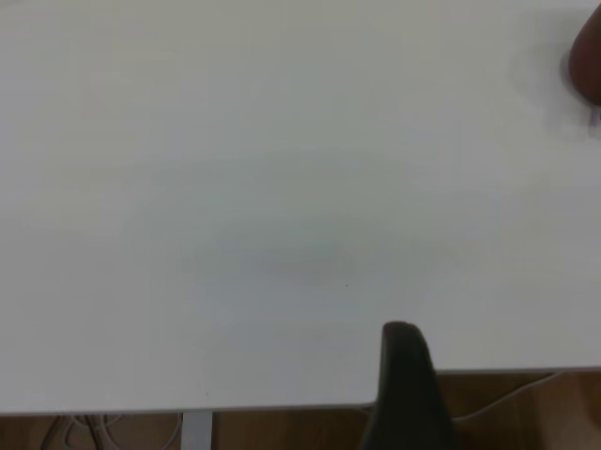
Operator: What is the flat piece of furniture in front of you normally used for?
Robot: It is normally used as a surface for putting things on or working at.
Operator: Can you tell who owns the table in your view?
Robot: No, I can't tell who owns the table from this photo.
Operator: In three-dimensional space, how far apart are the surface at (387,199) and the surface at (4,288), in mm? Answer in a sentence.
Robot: It's about 341 mm.
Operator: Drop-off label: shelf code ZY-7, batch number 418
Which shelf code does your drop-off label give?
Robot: The label gives shelf code ZY-7.
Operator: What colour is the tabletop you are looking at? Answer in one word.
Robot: White
